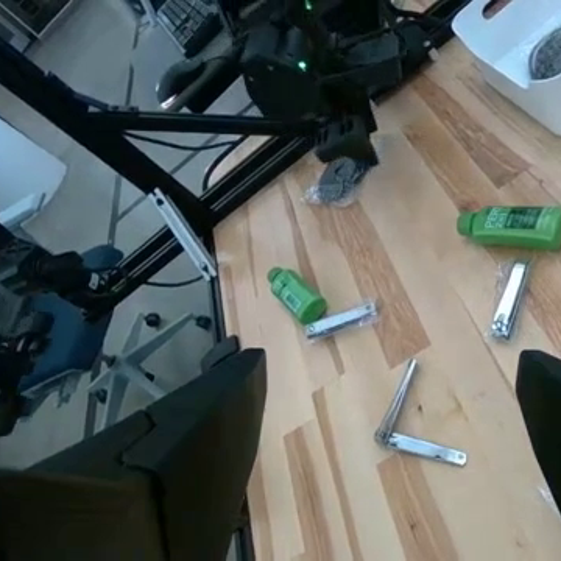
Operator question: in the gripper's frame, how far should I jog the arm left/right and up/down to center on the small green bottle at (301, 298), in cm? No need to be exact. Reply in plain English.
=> To center the small green bottle at (301, 298) on the tool axis, the gripper moves 6 cm to the left and 15 cm down.
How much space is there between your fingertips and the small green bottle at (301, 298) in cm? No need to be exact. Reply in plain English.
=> The distance from the fingertips to the small green bottle at (301, 298) is 45 cm.
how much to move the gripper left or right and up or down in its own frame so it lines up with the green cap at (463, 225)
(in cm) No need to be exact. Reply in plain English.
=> To center the green cap at (463, 225) on the tool axis, the gripper moves 10 cm to the right and 6 cm down.
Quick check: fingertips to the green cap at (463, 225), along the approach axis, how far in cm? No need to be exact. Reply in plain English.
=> The approach-axis offset between the TCP and the green cap at (463, 225) is 38 cm.
